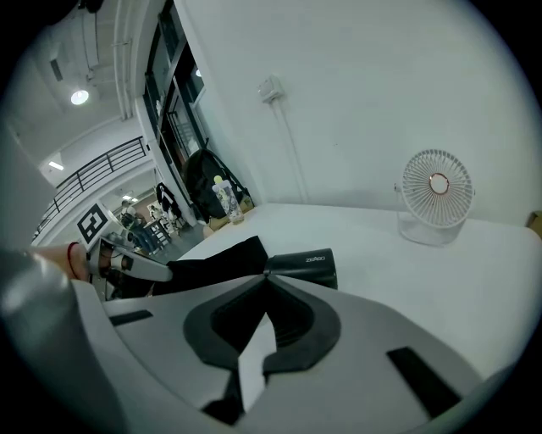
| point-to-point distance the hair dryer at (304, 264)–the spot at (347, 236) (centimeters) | 18 |
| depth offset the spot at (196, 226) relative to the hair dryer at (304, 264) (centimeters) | 306 |
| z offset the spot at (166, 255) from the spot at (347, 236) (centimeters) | 203 |
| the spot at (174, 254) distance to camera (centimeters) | 223 |
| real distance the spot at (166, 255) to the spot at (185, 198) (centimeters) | 161 |
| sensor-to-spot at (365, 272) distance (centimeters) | 19 |
